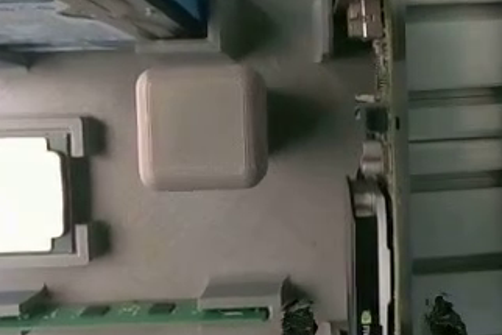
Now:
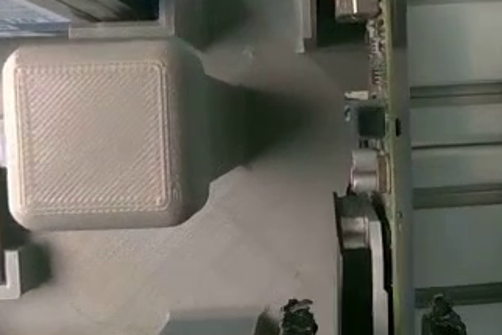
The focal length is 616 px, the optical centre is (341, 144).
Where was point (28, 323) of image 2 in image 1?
[93, 286]
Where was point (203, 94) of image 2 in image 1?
[264, 100]
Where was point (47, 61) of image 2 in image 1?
[167, 79]
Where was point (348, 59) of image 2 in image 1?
[357, 68]
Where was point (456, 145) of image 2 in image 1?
[446, 139]
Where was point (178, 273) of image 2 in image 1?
[216, 245]
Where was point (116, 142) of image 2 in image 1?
[212, 132]
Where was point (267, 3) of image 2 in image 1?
[290, 22]
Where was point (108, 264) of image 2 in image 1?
[158, 237]
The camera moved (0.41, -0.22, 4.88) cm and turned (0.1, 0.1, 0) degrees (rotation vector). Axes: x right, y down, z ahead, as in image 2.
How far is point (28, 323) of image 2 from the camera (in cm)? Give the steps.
In image 1: (93, 286)
Lens distortion: small
Without the rotation = (93, 286) rotated by (-0.1, -0.1, 0) degrees = (92, 287)
Parallax in x = 92 − 28 = 64 px
Pixels from centre = 92 − 341 = -249 px
Depth = (focal length × move right − pixels from centre × move ahead) / parallax = (616 × 0.41 − (-249) × 4.88) / 64 = (252.56 − (-1215.12)) / 64 = 1467.68 / 64 = 22.9 cm
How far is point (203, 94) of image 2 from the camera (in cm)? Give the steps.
In image 1: (264, 100)
Lens distortion: small
Without the rotation = (264, 100) rotated by (-0.1, -0.1, 0) degrees = (263, 101)
Parallax in x = 263 − 203 = 60 px
Pixels from centre = 263 − 341 = -78 px
Depth = (focal length × move right − pixels from centre × move ahead) / parallax = (616 × 0.41 − (-78) × 4.88) / 60 = (252.56 − (-380.64)) / 60 = 633.2 / 60 = 10.6 cm
